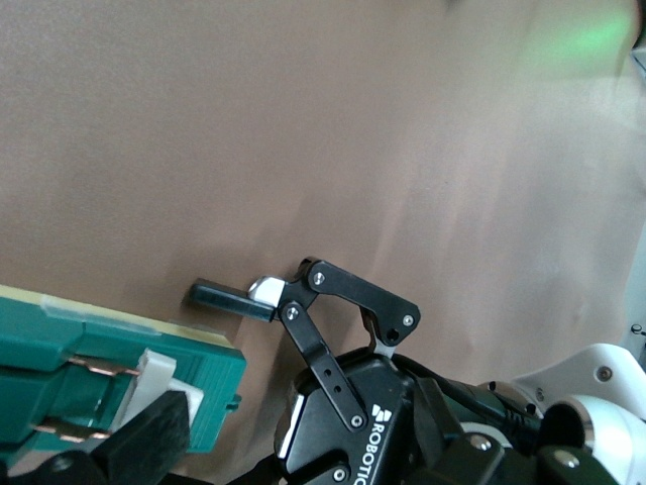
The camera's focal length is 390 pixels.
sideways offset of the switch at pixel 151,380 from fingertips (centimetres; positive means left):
4.9
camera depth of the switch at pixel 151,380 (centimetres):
13.4
